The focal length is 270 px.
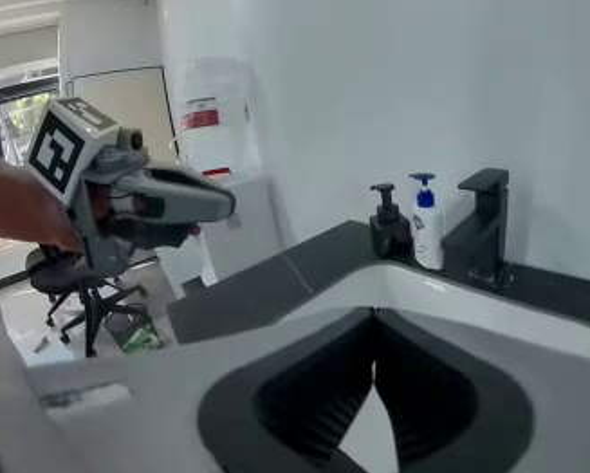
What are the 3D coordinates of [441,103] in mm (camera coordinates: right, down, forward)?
(242, -222, 377)

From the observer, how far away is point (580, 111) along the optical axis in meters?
0.204

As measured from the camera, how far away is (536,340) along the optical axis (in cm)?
28.7

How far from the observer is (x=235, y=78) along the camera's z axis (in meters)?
0.885

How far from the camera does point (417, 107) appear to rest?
1.376ft

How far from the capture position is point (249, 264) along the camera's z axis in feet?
3.630

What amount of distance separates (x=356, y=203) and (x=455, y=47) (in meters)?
0.429

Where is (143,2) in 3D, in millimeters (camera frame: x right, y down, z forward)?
(-1845, -2337, 2249)

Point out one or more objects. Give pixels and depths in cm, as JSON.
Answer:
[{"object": "blue pump", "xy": [424, 224], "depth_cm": 41.6}, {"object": "black pump bottle", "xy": [387, 221], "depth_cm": 51.4}]

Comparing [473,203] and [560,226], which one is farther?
[473,203]

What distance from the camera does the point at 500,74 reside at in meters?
0.274

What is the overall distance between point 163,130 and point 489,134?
2923mm

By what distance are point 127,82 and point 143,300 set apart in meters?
2.046

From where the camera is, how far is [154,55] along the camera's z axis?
2.433m

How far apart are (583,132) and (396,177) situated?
36.1 centimetres

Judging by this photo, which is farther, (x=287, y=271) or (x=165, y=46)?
(x=165, y=46)

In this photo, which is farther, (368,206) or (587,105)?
(368,206)

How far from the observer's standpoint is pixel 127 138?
0.246 meters
